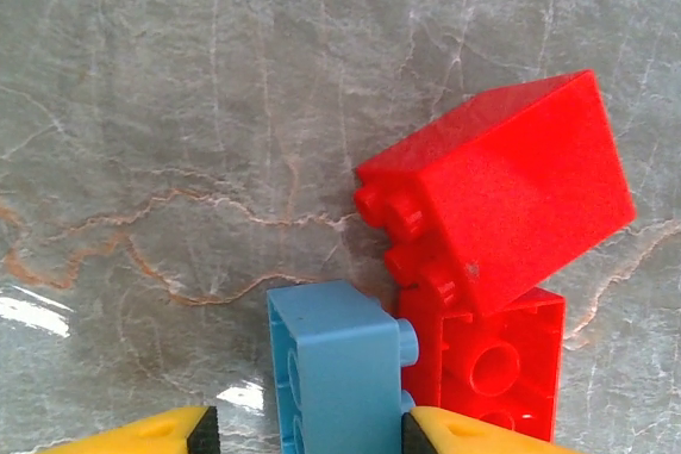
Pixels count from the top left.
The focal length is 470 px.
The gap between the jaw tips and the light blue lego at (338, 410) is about 1.2 cm.
